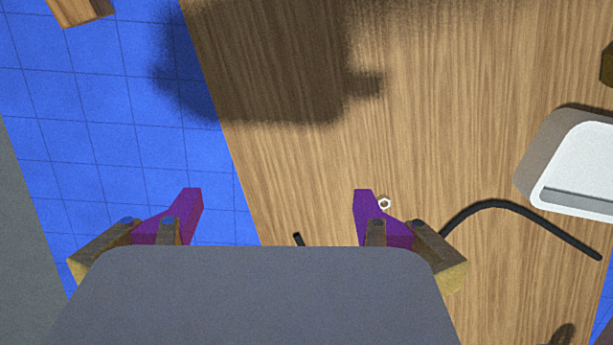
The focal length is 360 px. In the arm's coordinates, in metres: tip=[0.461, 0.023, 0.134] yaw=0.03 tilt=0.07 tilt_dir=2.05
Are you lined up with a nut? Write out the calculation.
Nut: at (386, 204)
Where the gripper would land: (292, 114)
Gap right in the picture: about 0.075 m
Gap up in the picture: about -0.072 m
Picture right, in the arm's axes = (cos(yaw), sin(yaw)) = (cos(0.03), sin(0.03)) = (1.000, 0.030)
Picture up, in the arm's axes = (-sin(yaw), cos(yaw)) = (-0.030, 1.000)
Move = gap right * picture right + gap up * picture up = 0.075 * (1.000, 0.030) + (-0.072) * (-0.030, 1.000) = (0.077, -0.070) m
Goal = tip + move = (0.461, 0.023) + (0.077, -0.070) = (0.538, -0.047) m
Distance to move = sqrt(0.077^2 + (-0.070)^2) = 0.104 m
Lined up (within 0.02 m)? 0.104 >= 0.02, so no
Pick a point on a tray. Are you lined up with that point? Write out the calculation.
Tray: at (577, 170)
Where the gripper would land: (292, 114)
Gap right in the picture: about 0.212 m
Gap up in the picture: about -0.037 m
Picture right, in the arm's axes = (cos(yaw), sin(yaw)) = (cos(0.03), sin(0.03)) = (1.000, 0.030)
Picture up, in the arm's axes = (-sin(yaw), cos(yaw)) = (-0.030, 1.000)
Move = gap right * picture right + gap up * picture up = 0.212 * (1.000, 0.030) + (-0.037) * (-0.030, 1.000) = (0.213, -0.031) m
Goal = tip + move = (0.461, 0.023) + (0.213, -0.031) = (0.674, -0.008) m
Distance to move = sqrt(0.213^2 + (-0.031)^2) = 0.215 m
Lined up (within 0.02 m)? 0.215 >= 0.02, so no
